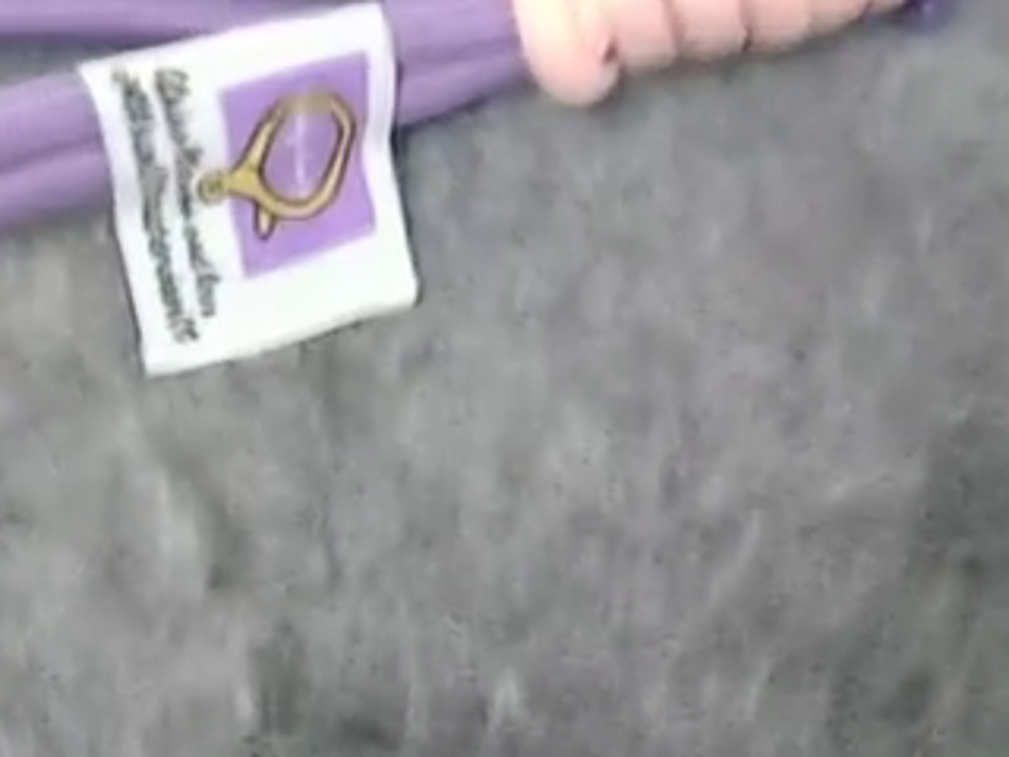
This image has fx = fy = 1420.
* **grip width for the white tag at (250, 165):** 28 millimeters.
